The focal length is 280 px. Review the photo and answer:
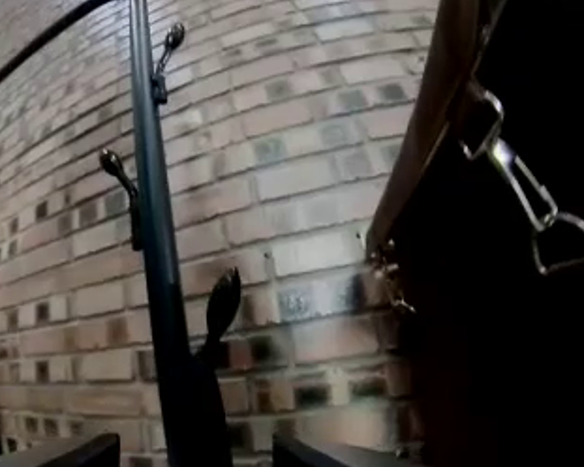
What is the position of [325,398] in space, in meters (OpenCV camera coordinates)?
(0.057, 0.217, 0.355)

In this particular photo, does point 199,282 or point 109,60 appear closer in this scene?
point 199,282

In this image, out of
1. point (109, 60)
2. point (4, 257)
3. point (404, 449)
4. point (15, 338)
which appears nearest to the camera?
point (404, 449)

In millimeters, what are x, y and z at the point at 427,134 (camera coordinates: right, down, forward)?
(63, -46, 134)

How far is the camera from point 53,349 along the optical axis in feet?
1.27

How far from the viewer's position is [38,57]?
0.71 metres

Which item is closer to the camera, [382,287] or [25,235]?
[382,287]

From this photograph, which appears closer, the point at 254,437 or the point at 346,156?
the point at 254,437

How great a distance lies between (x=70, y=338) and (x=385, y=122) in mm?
675

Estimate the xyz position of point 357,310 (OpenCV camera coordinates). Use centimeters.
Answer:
(9.3, 10.1, 39.2)

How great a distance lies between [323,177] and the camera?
457 millimetres

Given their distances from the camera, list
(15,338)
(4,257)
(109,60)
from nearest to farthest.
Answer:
(15,338)
(4,257)
(109,60)

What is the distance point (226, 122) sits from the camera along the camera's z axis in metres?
0.51

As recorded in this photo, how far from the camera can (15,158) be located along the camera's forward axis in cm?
55.8

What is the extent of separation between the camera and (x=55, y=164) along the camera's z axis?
52.6 centimetres

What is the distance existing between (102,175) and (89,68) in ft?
1.31

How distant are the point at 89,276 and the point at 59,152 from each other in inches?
13.88

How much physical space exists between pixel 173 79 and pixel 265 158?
0.986ft

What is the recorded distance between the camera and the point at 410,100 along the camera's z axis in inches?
19.58

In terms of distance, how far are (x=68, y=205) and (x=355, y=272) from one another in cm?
56.8

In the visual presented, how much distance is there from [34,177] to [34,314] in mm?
355

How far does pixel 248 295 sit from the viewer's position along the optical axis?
1.327 feet

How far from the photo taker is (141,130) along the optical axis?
22.2 cm
